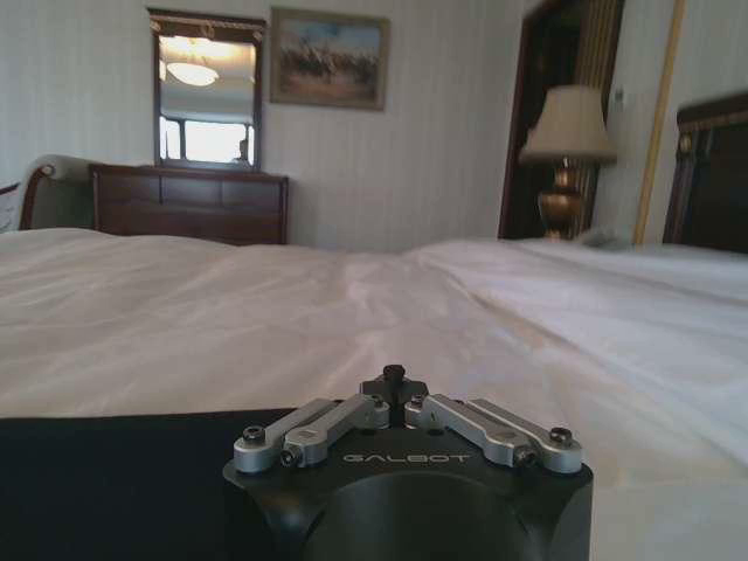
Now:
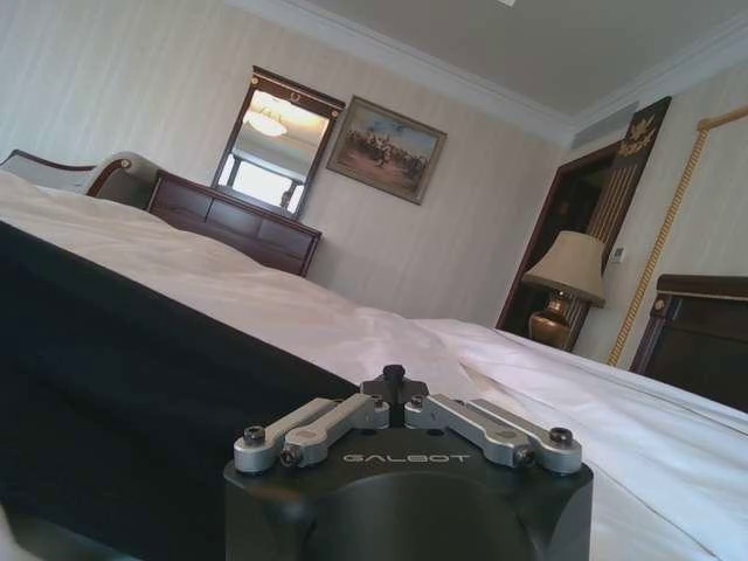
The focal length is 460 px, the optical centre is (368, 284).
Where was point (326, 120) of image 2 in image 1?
[252, 47]
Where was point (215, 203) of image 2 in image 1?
[165, 182]
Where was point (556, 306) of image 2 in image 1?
[564, 179]
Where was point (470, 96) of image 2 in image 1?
out of view
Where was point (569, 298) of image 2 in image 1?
[575, 165]
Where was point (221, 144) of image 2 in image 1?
[147, 112]
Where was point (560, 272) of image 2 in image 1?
[559, 139]
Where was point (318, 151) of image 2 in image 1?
[255, 85]
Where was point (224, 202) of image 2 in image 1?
[174, 177]
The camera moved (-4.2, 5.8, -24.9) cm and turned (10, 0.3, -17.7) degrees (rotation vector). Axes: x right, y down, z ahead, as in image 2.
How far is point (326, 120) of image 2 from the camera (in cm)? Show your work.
Same point in image 1: (252, 47)
Lens distortion: small
With the camera's turn undone = (252, 47) rotated by (-10, -0.3, 17.7) degrees = (318, 118)
Shift in x = 318 - 326 = -8 px, too small to triangulate
Depth ≈ 355.6 cm
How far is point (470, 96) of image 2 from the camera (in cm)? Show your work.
Same point in image 1: out of view, so can't triangulate
Depth ≈ 366.5 cm
